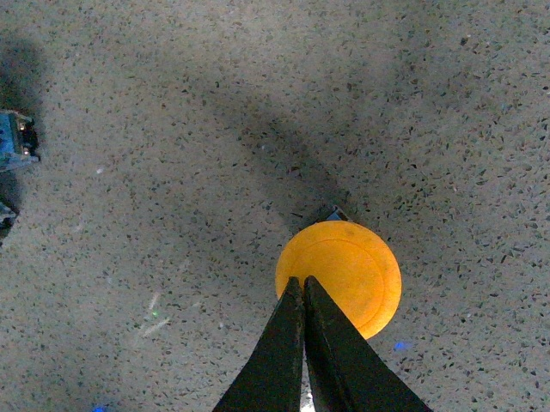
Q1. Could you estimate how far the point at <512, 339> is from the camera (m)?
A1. 0.154

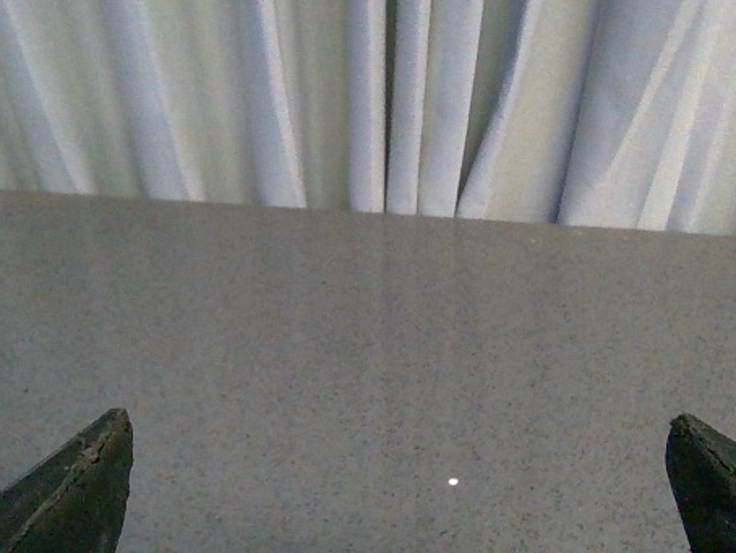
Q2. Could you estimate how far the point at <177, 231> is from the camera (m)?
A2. 0.672

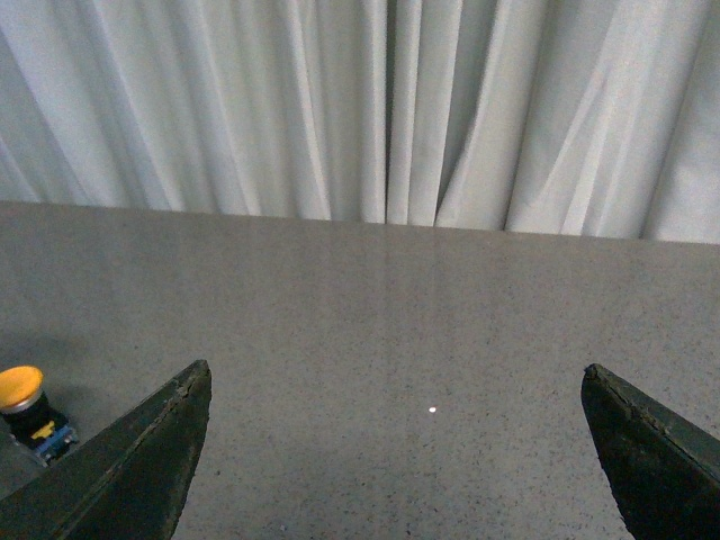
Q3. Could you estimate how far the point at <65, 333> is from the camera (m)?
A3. 0.489

